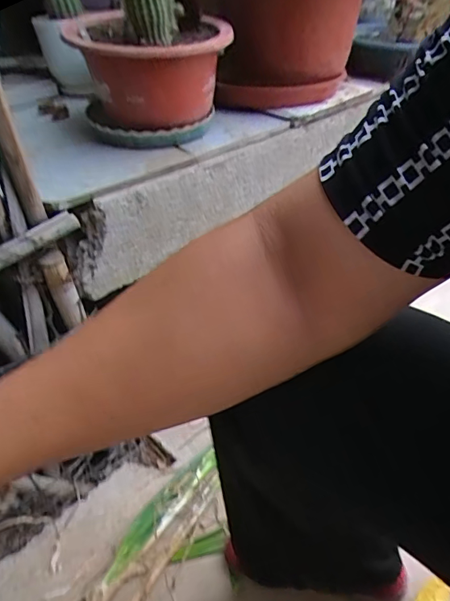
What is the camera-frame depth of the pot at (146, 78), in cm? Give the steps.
Edges: (61, 37), (233, 37)
Physical size across the line of sight ≈ 22.6 cm
Apparent size = 233 - 61 = 172 px
Focal length ≈ 450 px
Depth = focal length * physical size / apparent size = 450 * 22.6 / 172 = 59.1 cm
